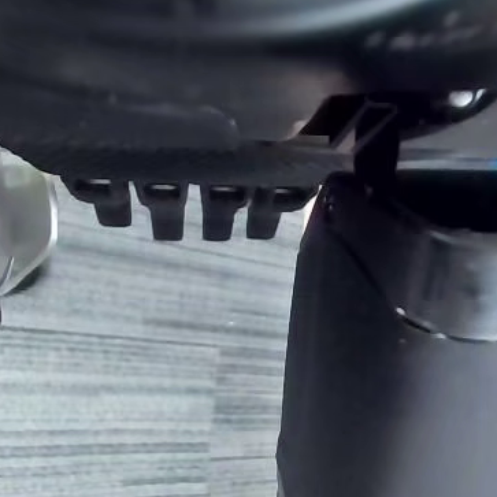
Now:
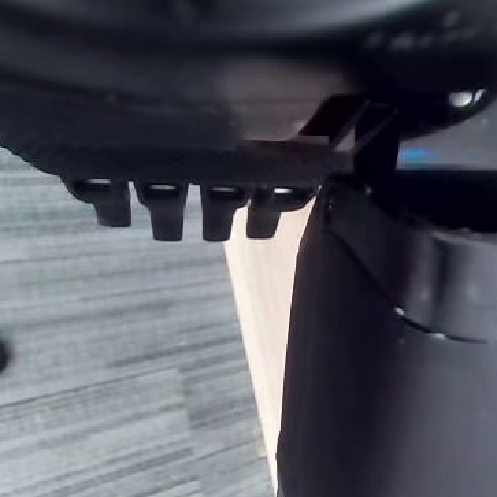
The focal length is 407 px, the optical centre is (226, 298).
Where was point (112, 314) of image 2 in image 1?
[167, 265]
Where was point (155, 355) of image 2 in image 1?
[198, 326]
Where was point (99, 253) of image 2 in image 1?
hidden
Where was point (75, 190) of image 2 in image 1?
on the gripper
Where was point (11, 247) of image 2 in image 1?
hidden
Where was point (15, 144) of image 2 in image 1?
on the gripper
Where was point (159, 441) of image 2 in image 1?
[175, 425]
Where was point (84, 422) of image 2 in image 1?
[100, 376]
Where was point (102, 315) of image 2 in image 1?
[154, 262]
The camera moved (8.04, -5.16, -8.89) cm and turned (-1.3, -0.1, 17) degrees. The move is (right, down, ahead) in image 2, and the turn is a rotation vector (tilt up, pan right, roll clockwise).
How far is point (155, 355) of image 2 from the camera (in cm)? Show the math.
Same point in image 1: (198, 326)
Lens distortion: small
Without the rotation = (198, 326) rotated by (1.3, 0.1, -17) degrees = (207, 324)
Shift in x = 207 - 155 = 52 px
Pixels from centre = 207 - 226 = -19 px
Depth = (focal length * move right - pixels from centre * move ahead) / shift = (407 * 8.04 - (-19) * (-8.89)) / 52 = (3272.28 - 168.91) / 52 = 3103.37 / 52 = 59.7 cm
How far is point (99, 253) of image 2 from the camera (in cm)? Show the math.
Same point in image 1: hidden, so can't triangulate
Depth by eye: about 59.3 cm
